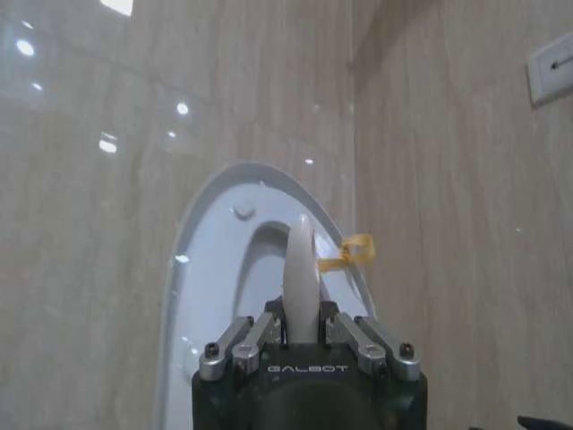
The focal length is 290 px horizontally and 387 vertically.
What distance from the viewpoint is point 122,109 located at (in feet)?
2.268

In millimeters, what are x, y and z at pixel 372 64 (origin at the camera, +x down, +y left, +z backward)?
(-451, -341, -1133)

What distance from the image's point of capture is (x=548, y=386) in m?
0.527

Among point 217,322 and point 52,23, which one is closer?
point 217,322

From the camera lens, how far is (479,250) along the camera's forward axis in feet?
2.212

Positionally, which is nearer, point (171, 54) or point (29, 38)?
point (29, 38)

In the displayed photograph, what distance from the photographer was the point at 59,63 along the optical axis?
2.108ft

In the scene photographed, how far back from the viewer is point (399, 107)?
0.973 metres

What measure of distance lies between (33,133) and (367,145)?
95.8 cm

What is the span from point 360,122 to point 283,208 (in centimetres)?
71.0

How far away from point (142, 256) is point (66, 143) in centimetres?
23.8

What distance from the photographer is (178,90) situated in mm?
777

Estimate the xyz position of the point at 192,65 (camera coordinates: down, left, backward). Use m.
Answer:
(-0.321, 0.264, -0.814)

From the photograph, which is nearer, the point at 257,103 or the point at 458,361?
the point at 458,361

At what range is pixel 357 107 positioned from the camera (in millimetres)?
1169

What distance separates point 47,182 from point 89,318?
225mm

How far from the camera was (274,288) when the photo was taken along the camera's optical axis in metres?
0.530

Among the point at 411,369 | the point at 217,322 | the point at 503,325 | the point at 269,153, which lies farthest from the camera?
the point at 269,153

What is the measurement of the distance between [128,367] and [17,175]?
0.353 metres

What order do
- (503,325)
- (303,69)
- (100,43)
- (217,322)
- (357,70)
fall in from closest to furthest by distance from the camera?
(217,322)
(503,325)
(100,43)
(303,69)
(357,70)

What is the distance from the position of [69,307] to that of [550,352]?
35.96 inches

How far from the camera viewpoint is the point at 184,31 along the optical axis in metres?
0.821

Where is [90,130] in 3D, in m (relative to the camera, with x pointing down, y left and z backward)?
(-0.146, 0.438, -0.645)
